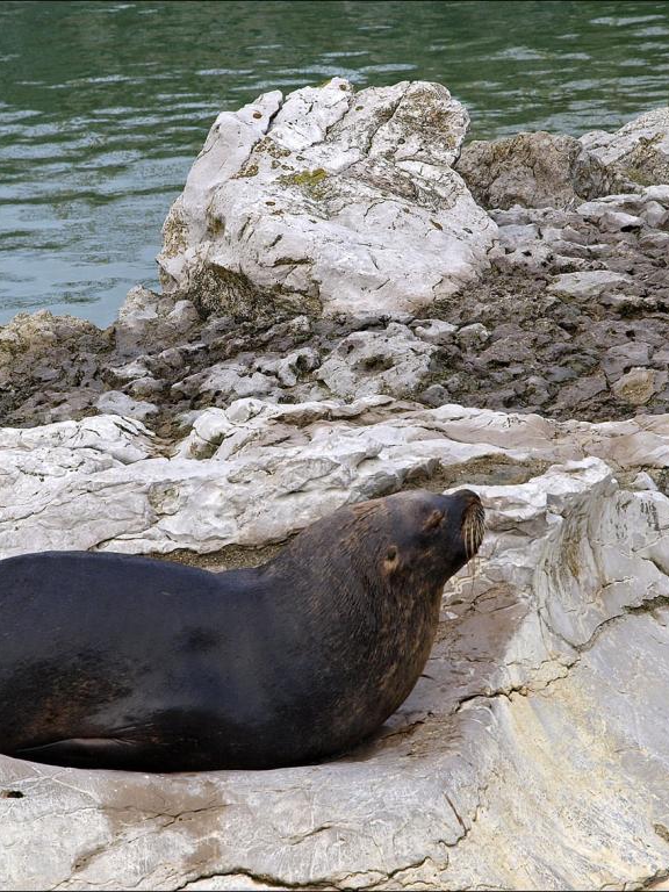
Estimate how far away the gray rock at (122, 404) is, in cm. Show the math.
Endpoints: (95, 400), (158, 412)
Actual size ≈ 36.7 cm
Apparent size = √((158 − 95)² + (412 − 400)²) = 64 px
Focal length ≈ 2660 px
Distance = focal length × actual size / apparent size = 2660 × 36.7 / 64 = 1525.3 cm
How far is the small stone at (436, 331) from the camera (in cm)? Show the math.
Endpoints: (410, 325), (453, 336)
Actual size ≈ 25.6 cm
Apparent size = √((453 − 410)² + (336 − 325)²) = 44 px
Distance = focal length × actual size / apparent size = 2660 × 25.6 / 44 = 1547.6 cm
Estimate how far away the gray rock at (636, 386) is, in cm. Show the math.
Endpoints: (621, 403), (661, 369)
Actual size ≈ 26.8 cm
Apparent size = √((661 − 621)² + (403 − 369)²) = 52 px
Distance = focal length × actual size / apparent size = 2660 × 26.8 / 52 = 1370.9 cm
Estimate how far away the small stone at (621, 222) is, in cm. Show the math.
Endpoints: (599, 221), (641, 221)
Actual size ≈ 29.4 cm
Apparent size = 641 − 599 = 42 px
Distance = focal length × actual size / apparent size = 2660 × 29.4 / 42 = 1862.0 cm
